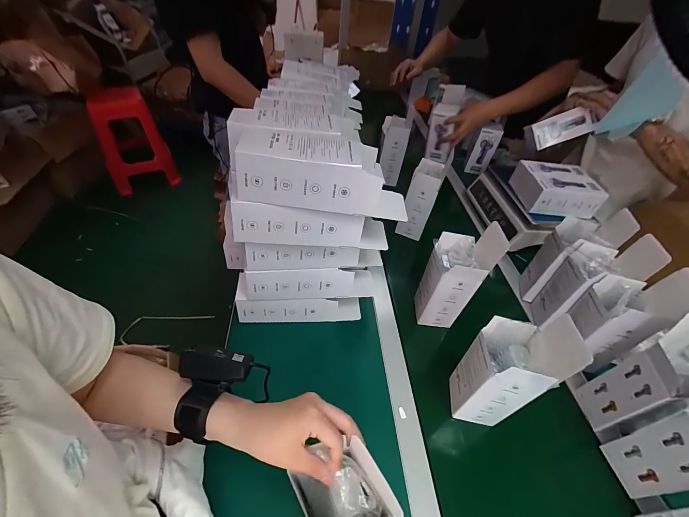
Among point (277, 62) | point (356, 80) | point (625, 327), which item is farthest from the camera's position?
point (277, 62)

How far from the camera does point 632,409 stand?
0.462 meters

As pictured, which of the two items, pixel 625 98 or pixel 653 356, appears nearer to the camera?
pixel 625 98

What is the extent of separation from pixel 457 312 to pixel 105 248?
2.139m

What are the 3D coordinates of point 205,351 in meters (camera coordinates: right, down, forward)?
(-0.146, 0.097, 0.321)

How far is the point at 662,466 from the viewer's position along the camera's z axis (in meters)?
0.418

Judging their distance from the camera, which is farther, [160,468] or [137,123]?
[137,123]

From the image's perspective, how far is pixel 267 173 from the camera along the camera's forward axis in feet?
1.287

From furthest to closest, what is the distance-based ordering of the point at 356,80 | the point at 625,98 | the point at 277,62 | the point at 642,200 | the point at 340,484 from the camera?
the point at 277,62
the point at 356,80
the point at 642,200
the point at 625,98
the point at 340,484

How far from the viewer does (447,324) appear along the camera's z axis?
2.084ft

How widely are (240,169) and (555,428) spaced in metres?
0.709

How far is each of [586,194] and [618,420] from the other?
49.6 centimetres

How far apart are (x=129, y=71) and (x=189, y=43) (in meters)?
1.774

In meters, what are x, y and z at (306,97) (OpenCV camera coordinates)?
(-0.089, -0.377, 0.720)

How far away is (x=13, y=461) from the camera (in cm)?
16.9

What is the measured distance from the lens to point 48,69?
4.783 feet

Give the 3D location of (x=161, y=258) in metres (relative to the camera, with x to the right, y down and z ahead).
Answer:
(-1.196, -0.002, 2.000)

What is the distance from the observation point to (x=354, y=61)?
54.85 inches

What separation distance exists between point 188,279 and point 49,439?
2067mm

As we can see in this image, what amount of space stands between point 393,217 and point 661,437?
1.549 ft

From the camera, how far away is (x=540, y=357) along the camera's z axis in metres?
0.411

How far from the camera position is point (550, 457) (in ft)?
1.885

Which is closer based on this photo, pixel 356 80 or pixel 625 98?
pixel 625 98
